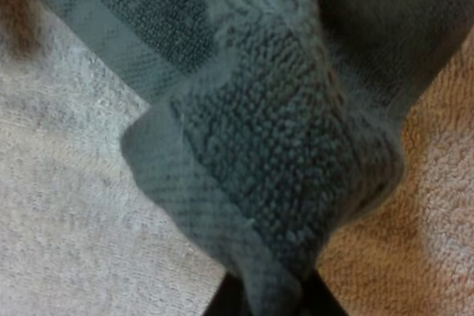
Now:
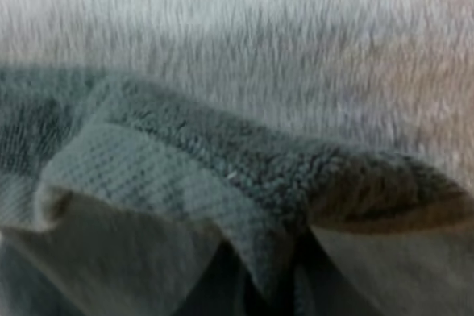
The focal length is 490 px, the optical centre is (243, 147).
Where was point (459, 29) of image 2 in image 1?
out of view
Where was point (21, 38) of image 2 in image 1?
out of view
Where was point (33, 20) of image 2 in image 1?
out of view
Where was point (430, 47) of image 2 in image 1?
out of view
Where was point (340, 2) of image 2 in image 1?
out of view
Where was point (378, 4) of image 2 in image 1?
out of view
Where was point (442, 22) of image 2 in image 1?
out of view
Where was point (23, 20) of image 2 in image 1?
out of view
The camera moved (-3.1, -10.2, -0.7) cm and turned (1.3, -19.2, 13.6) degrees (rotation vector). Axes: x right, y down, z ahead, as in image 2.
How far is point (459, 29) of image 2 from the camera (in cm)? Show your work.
Same point in image 1: out of view, so can't triangulate
Depth by eye ≈ 19.9 cm
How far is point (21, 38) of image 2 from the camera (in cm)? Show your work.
Same point in image 1: out of view, so can't triangulate
Depth by eye ≈ 30.1 cm
